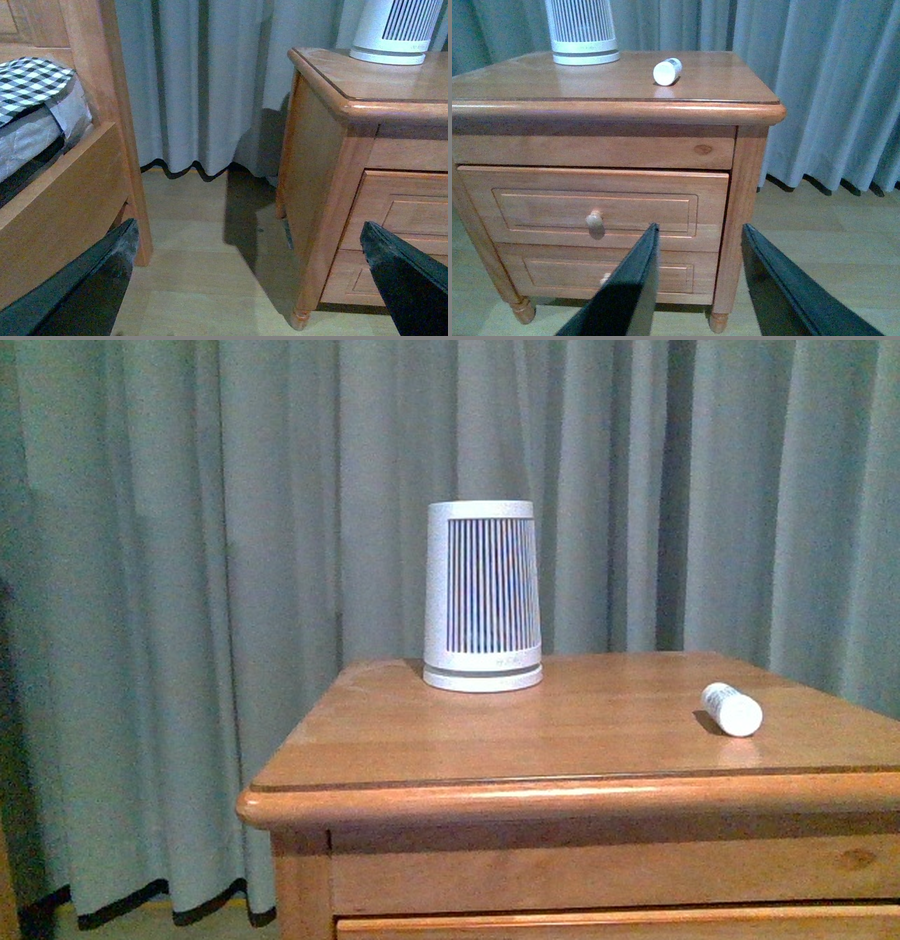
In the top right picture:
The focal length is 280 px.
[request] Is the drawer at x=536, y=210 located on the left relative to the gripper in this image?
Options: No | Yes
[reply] Yes
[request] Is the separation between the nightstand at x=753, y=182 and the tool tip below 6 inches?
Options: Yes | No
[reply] No
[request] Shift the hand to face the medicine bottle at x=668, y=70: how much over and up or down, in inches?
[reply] Left by 0.7 inches, up by 0.1 inches.
